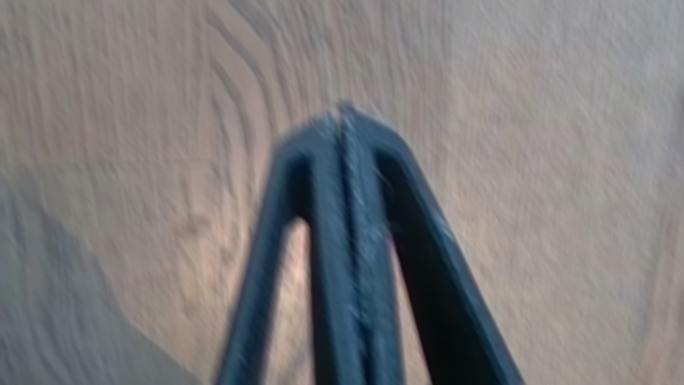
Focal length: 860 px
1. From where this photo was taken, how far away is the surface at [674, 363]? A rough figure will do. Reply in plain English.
The distance from the camera to the surface at [674, 363] is 53 centimetres.
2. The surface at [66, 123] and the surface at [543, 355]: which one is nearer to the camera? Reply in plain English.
Looking at the surface at [66, 123] and the surface at [543, 355], what sits nearer the lens is the surface at [66, 123].
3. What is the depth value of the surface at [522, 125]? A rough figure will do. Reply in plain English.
The range from the camera to the surface at [522, 125] is 47 centimetres.
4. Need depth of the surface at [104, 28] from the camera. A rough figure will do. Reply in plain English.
Seen from the camera, the surface at [104, 28] lies at a depth of 44 centimetres.
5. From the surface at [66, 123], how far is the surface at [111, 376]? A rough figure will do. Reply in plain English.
The Euclidean distance from the surface at [66, 123] to the surface at [111, 376] measures 17 centimetres.
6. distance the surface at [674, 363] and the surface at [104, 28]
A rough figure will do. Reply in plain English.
Taking depth into account, the surface at [674, 363] and the surface at [104, 28] are 38 centimetres apart.
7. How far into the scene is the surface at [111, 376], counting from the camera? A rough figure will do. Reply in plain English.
The camera is separated from the surface at [111, 376] by 53 centimetres.
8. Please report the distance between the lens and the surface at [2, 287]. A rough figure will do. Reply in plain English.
Relative to the camera, the surface at [2, 287] sits at a depth of 50 centimetres.
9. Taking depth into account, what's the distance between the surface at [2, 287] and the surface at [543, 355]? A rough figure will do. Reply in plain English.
The distance from the surface at [2, 287] to the surface at [543, 355] is 33 centimetres.
